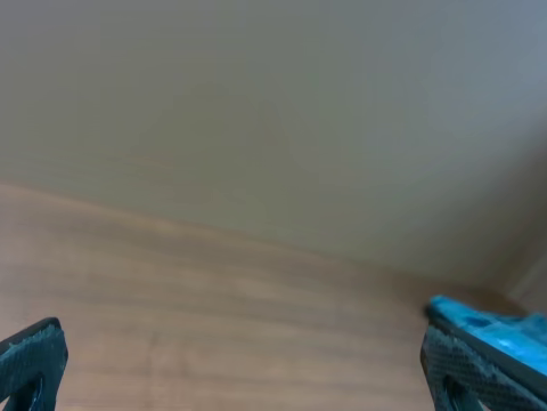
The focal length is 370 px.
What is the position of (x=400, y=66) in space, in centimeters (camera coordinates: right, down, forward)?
(20.9, -22.9, 62.5)

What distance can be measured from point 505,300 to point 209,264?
2.647 ft

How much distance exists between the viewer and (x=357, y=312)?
1.987ft

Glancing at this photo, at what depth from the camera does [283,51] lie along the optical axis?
55.8cm

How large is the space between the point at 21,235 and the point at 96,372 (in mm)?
227

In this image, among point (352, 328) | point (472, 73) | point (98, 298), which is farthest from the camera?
point (472, 73)

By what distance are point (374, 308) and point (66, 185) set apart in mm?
543

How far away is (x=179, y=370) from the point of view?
0.36 metres

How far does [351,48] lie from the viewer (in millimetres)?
587

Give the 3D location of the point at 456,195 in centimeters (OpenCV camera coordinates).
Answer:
(38.2, -2.0, 80.0)

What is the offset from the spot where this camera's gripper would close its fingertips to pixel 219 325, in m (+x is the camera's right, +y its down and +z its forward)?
(-0.058, 0.110, 0.344)

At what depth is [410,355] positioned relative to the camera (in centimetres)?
55.3

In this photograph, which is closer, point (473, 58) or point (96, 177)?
point (96, 177)

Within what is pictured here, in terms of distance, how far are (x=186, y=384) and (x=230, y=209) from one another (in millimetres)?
354

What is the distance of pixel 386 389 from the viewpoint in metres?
0.46

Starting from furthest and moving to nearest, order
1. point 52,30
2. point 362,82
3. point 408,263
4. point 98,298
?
1. point 408,263
2. point 362,82
3. point 52,30
4. point 98,298

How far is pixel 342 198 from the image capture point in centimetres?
71.7

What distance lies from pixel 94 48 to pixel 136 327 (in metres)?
0.37

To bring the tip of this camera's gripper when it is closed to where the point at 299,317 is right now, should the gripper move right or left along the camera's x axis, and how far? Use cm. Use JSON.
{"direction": "right", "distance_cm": 4.3}

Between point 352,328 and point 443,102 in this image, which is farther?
point 443,102

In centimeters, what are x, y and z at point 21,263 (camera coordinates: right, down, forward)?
(-28.5, 6.5, 39.5)

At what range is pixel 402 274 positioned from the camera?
84.3 centimetres

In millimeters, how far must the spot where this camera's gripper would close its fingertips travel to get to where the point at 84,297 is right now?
362

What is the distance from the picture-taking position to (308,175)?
0.67 meters

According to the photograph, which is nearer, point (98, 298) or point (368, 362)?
point (98, 298)

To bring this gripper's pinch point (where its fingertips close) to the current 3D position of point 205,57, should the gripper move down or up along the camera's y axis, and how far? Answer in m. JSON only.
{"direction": "up", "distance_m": 0.248}

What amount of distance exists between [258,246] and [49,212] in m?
0.34
